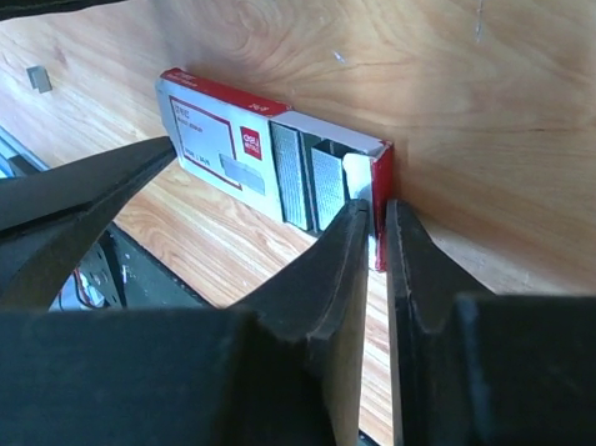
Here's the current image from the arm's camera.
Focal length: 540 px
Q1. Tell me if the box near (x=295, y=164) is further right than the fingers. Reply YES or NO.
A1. NO.

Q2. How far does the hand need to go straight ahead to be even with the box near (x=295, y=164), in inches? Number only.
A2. 0.7

